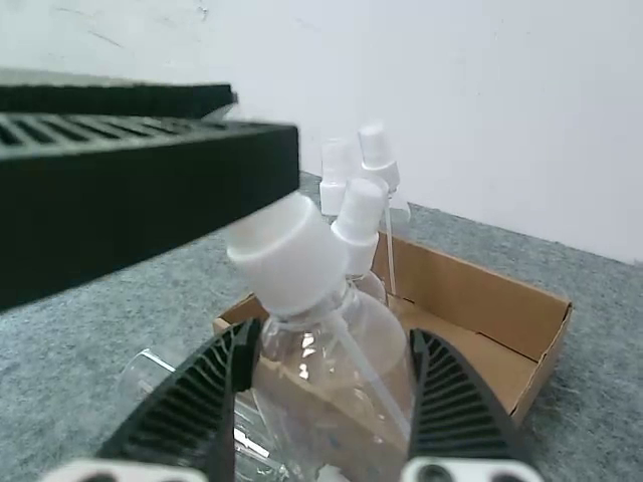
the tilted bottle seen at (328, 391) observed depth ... 10 cm.
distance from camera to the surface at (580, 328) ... 33 cm.
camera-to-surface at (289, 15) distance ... 52 cm.
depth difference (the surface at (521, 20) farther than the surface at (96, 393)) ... 11 cm.
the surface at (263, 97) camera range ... 59 cm.
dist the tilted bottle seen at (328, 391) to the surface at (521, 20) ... 40 cm.
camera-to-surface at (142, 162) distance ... 6 cm.
